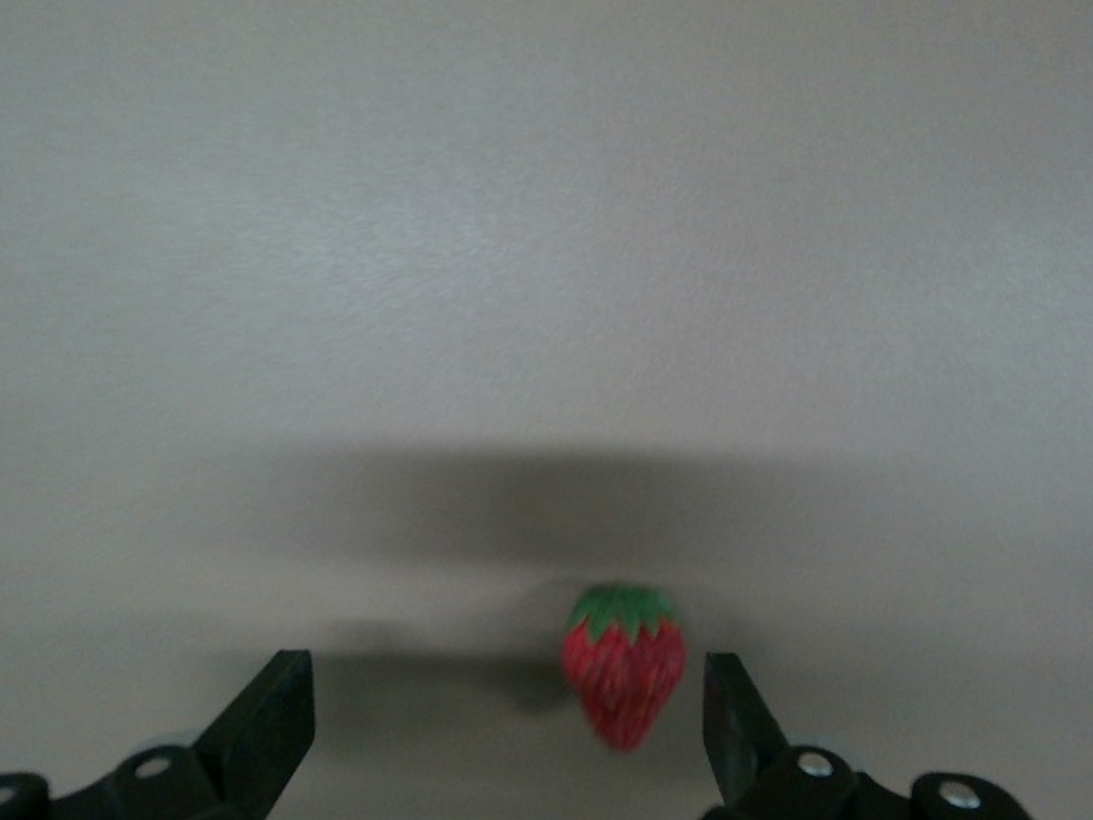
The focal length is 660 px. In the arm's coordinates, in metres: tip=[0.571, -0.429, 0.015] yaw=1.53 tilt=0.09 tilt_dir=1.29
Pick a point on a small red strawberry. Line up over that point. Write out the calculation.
Small red strawberry: at (624, 653)
Spot straight below the gripper: (508, 631)
Error right in the picture ~ 0.029 m
Error up in the picture ~ 0.002 m
Picture right, in the arm's axes = (cos(yaw), sin(yaw)) = (cos(1.53), sin(1.53)) = (0.041, 0.999)
Picture up, in the arm's axes = (-sin(yaw), cos(yaw)) = (-0.999, 0.041)
Move = error right * picture right + error up * picture up = 0.029 * (0.041, 0.999) + 0.002 * (-0.999, 0.041) = (-0.001, 0.029) m
New position = tip + move = (0.571, -0.429) + (-0.001, 0.029) = (0.570, -0.400) m
Distance to move = sqrt((-0.001)**2 + 0.029**2) = 0.029 m
Lined up already (within 0.02 m)? 0.029 >= 0.02, so no
